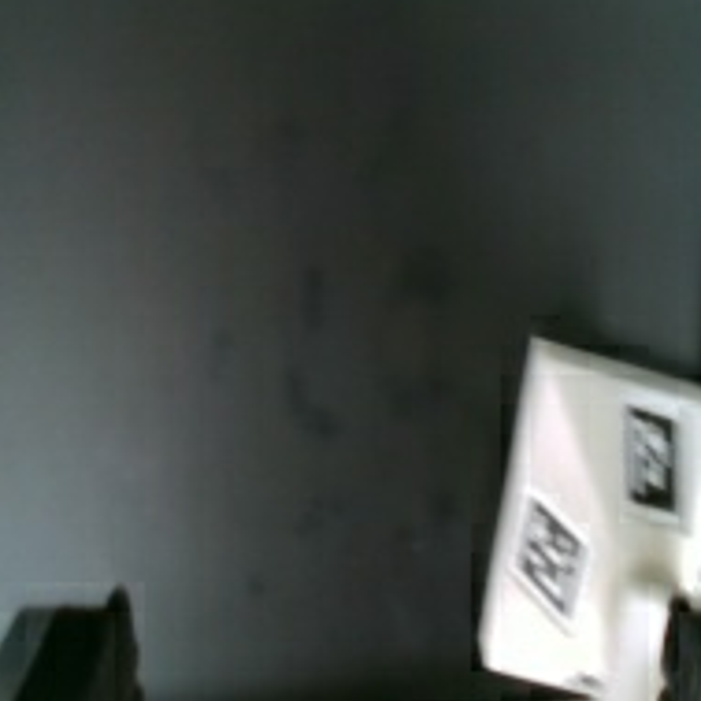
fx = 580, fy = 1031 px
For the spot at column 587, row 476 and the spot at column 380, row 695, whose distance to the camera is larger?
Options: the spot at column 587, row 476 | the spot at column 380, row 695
the spot at column 380, row 695
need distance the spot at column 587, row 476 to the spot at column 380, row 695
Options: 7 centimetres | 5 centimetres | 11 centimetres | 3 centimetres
11 centimetres
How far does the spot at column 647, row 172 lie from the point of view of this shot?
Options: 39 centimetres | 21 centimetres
21 centimetres
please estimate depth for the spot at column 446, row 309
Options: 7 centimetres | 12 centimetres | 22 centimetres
22 centimetres
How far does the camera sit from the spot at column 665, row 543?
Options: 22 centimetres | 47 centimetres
22 centimetres
